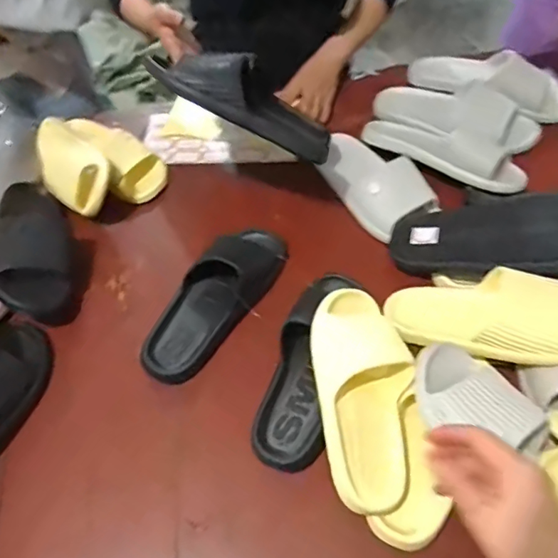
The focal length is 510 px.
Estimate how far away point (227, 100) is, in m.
0.681
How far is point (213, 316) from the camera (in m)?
0.685
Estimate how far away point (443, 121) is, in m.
0.845
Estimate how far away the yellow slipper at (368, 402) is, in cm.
60.1
